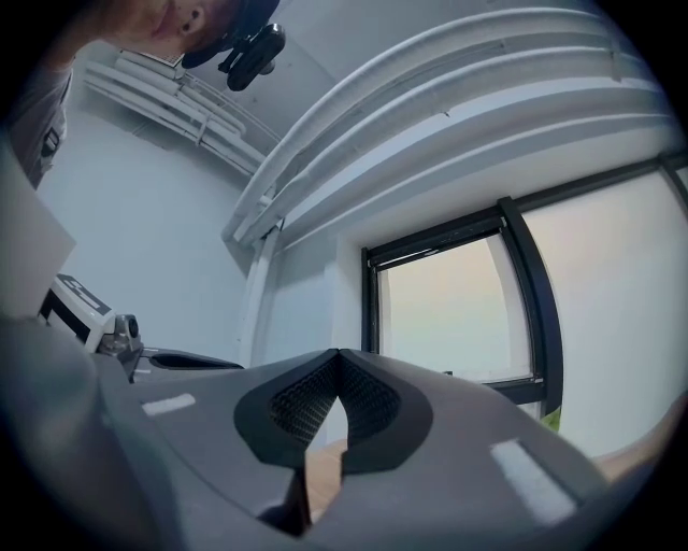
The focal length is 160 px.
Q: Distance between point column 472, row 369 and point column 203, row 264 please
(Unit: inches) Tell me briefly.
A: roughly 78.9 inches
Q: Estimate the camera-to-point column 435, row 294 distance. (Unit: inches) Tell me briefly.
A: About 30.7 inches.
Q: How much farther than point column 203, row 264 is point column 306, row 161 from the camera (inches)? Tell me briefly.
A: About 10.9 inches further away.
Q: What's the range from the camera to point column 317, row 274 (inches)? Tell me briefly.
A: Approximately 39.1 inches.
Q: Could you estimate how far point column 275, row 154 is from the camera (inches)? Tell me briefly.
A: 26.9 inches from the camera.
